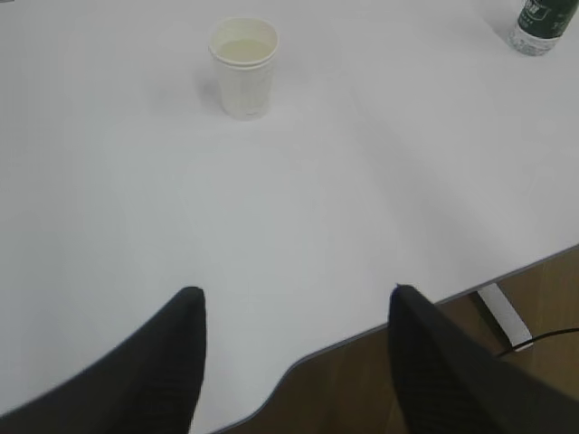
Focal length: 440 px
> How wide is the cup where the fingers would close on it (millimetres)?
From the image, the width of the cup is estimated at 58 millimetres.
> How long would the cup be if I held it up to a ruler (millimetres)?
The real-world length of the cup comes to approximately 102 millimetres.
